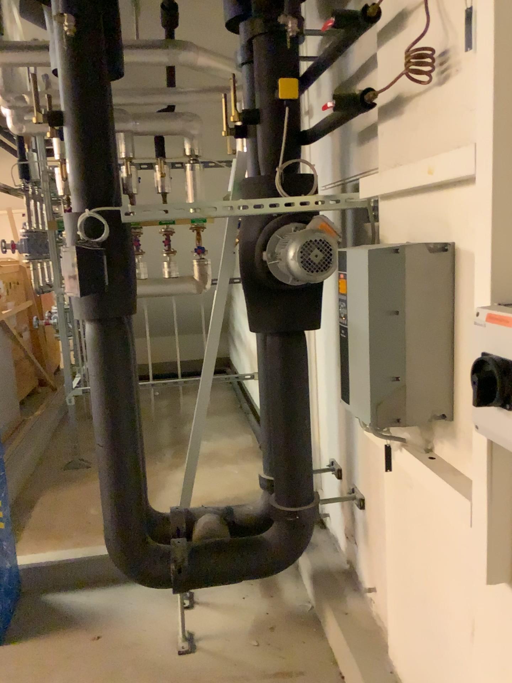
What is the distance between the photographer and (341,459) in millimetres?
2398

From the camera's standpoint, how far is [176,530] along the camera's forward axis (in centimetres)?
225

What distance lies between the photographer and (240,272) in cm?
211

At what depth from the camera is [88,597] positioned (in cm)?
248

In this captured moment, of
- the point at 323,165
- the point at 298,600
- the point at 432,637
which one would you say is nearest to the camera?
the point at 432,637

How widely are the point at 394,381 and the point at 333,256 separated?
424 millimetres

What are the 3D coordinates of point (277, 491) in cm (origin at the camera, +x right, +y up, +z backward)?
(9, -64, -230)

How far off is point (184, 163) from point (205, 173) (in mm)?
150

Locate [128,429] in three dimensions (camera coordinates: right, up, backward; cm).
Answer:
(-45, -34, -202)

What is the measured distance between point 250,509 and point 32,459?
205cm

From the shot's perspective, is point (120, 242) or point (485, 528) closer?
point (485, 528)

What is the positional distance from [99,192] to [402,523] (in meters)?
1.38

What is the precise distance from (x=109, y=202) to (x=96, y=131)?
0.76 feet

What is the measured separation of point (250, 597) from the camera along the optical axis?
2.42m

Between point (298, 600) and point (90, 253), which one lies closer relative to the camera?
point (90, 253)

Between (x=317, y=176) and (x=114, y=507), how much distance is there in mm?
1417

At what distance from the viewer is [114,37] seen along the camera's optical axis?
182 cm

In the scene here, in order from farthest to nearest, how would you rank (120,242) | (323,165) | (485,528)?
(323,165) > (120,242) > (485,528)

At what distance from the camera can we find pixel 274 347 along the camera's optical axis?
7.04ft

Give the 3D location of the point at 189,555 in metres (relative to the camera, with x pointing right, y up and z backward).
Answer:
(-0.24, -0.82, -2.10)

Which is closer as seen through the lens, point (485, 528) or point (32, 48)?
point (485, 528)

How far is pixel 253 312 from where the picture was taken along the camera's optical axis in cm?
204

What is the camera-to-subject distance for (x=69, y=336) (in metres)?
3.85
